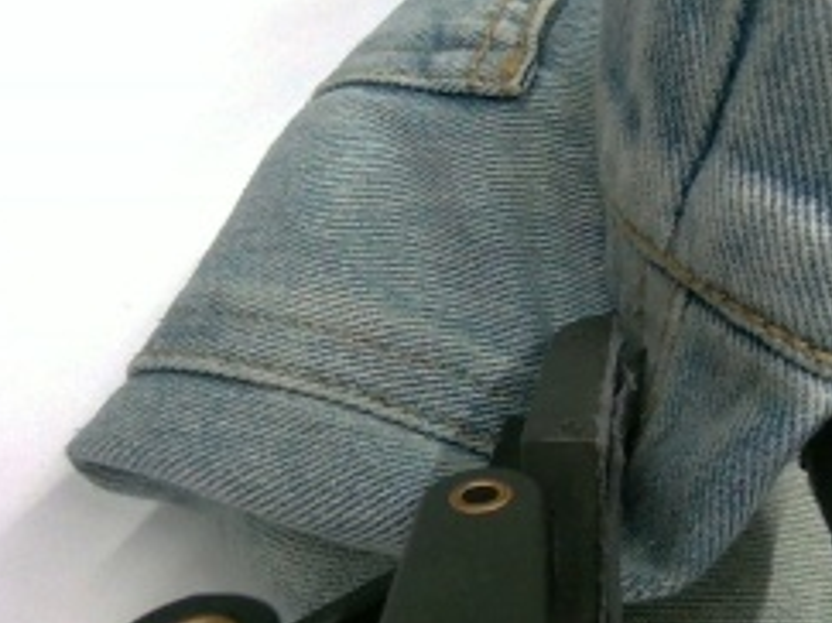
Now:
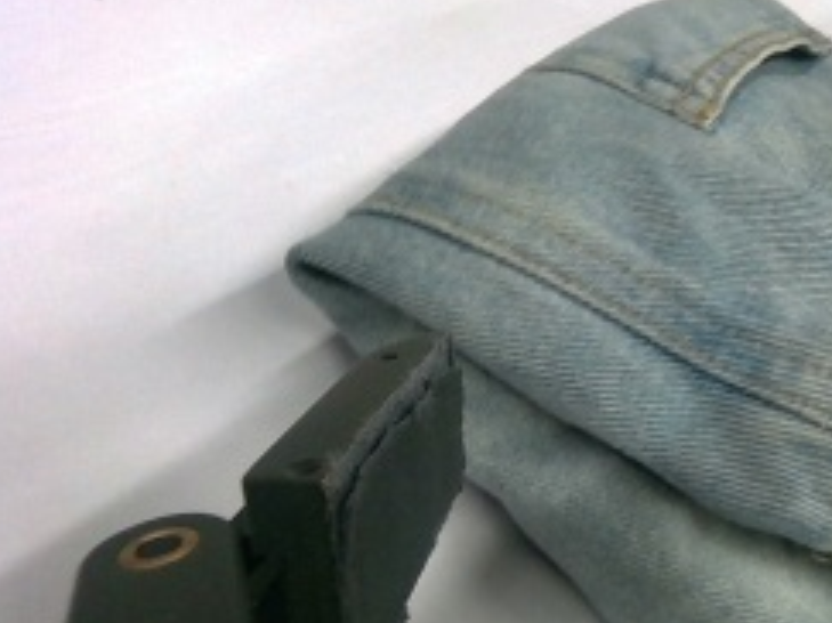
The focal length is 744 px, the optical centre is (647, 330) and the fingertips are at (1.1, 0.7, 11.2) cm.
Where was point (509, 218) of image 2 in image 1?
[295, 333]
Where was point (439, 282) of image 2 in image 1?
[219, 446]
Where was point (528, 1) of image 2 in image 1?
out of view
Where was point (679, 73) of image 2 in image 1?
[472, 26]
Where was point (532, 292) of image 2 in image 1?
[339, 419]
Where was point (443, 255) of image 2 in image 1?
[220, 405]
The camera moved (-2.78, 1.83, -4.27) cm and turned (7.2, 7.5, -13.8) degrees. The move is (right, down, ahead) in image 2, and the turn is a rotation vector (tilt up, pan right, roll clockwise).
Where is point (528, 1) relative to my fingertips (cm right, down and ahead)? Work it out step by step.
Same point in image 1: out of view, so can't triangulate
Estimated depth ~ 26.3 cm
Right of the camera = (x - centre x) * depth / focal length = (528 - 647) * 26.3 / 744 = -4.2 cm
Down from the camera = (y - centre y) * depth / focal length = (1 - 330) * 26.3 / 744 = -11.6 cm
From the fingertips = (right, down, depth) - fingertips = (-4.2, -11.6, 26.3) - (1.1, 0.7, 11.2) = (-5.3, -12.3, 15.1) cm
Between the fingers? no
